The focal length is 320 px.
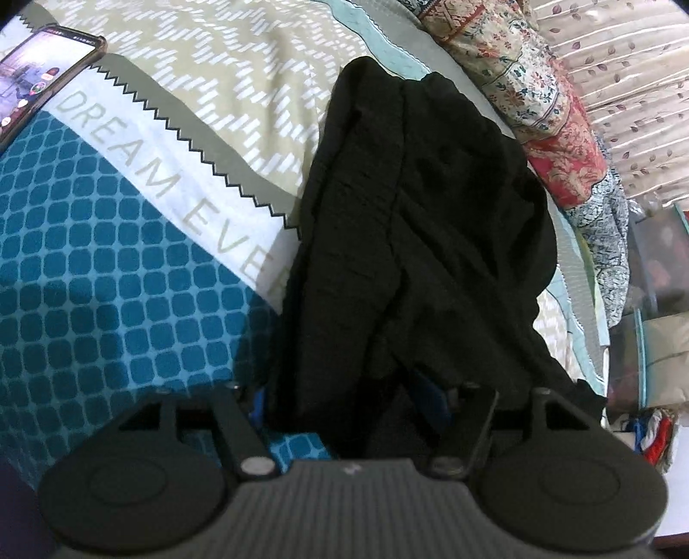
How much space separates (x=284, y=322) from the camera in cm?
13.7

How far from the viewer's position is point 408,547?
0.039 m

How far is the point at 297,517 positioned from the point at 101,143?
15.9 centimetres

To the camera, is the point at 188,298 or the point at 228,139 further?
the point at 228,139

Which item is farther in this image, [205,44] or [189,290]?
[205,44]

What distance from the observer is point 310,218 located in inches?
6.29

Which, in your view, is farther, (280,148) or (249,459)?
(280,148)

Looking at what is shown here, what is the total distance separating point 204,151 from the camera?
0.135 meters

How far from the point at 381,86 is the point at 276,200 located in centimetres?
13.6

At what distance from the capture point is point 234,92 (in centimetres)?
15.0

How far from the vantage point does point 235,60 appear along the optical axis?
0.153 m

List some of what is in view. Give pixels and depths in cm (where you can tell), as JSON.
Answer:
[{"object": "patterned bedsheet", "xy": [129, 301], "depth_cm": 10.1}, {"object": "phone", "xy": [43, 73]}, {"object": "floral quilt", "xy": [556, 108], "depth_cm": 45.3}]

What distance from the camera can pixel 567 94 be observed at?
0.479m

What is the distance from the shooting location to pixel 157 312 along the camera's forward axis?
0.108 metres

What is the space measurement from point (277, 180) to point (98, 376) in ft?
0.415

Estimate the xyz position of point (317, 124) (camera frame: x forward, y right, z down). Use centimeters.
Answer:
(17.8, -2.2, -10.6)

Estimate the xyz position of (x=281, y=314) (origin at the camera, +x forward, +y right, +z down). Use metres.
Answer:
(0.140, -0.032, 0.008)

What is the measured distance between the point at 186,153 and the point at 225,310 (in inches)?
3.11
